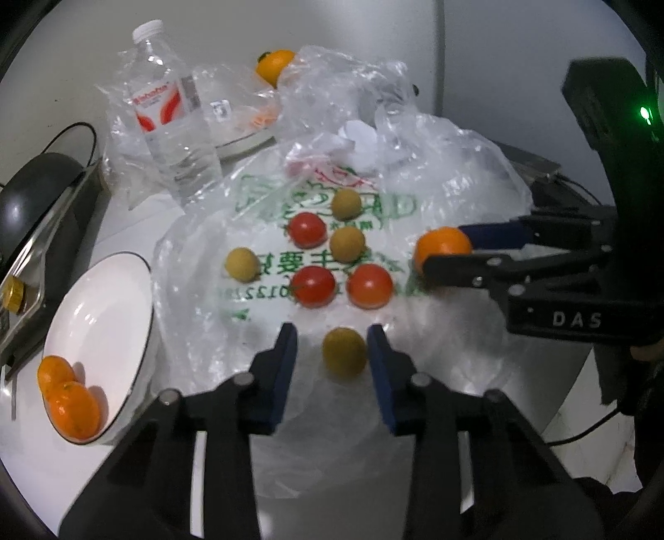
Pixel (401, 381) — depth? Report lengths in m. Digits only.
0.077
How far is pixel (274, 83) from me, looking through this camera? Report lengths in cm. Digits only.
39.4
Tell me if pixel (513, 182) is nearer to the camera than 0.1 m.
no
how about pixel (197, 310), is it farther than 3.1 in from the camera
yes
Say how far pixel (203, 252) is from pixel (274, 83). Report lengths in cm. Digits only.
41.2
